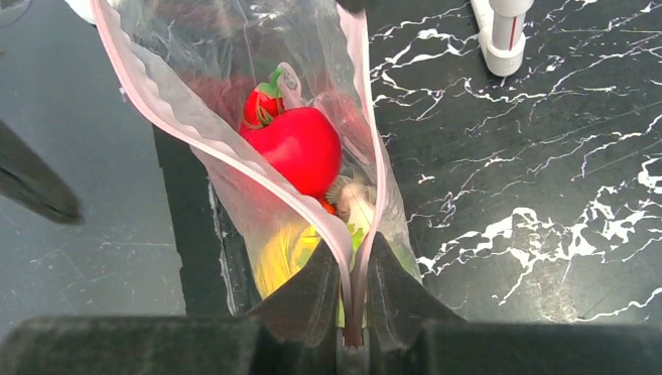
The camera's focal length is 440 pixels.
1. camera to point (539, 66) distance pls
41.6 centimeters.
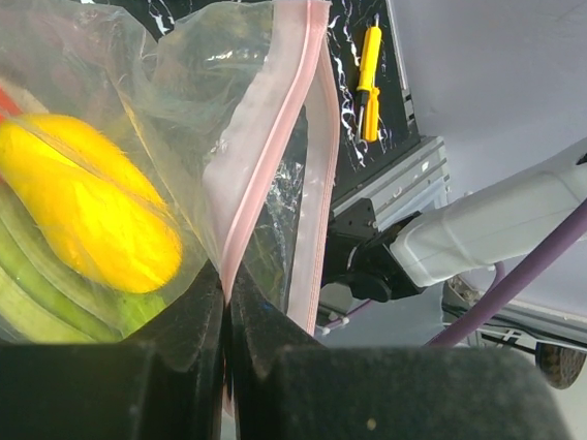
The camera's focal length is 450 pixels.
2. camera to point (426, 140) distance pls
72.6 centimeters.
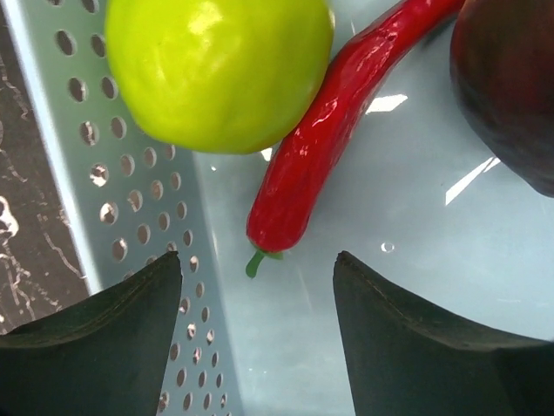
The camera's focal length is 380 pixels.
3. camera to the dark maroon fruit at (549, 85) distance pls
9.4 centimeters.
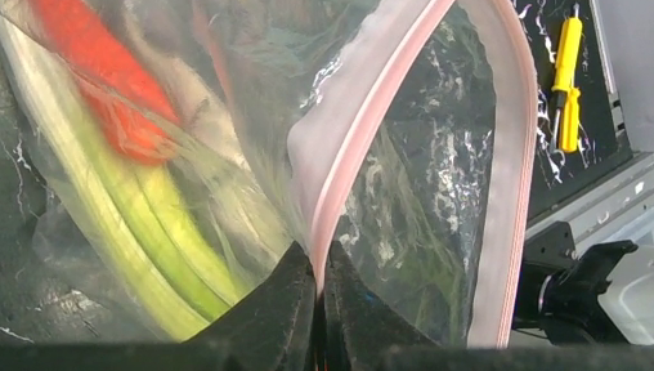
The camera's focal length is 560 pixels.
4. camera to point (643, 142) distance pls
70.0 centimeters.
